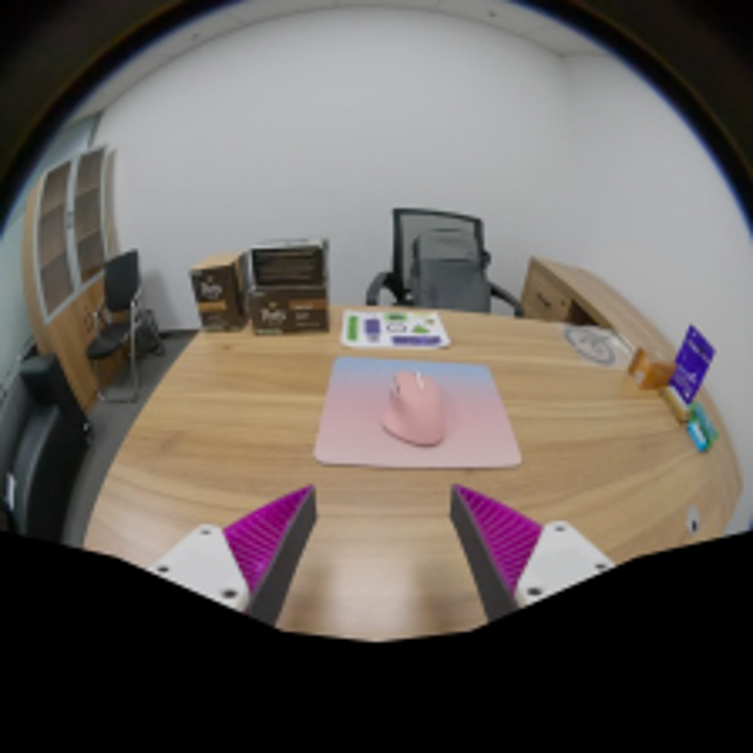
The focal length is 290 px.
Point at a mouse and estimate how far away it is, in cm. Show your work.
Position in the image: (415, 415)
Edge pixels: (415, 374), (415, 442)
Size in the image = 442 - 374 = 68 px
Real size ~ 8.7 cm
Depth = focal length * real size / size in the image = 290 * 8.7 / 68 = 37.1 cm
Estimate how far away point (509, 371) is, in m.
0.48
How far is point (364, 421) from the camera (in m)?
0.38
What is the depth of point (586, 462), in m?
0.33
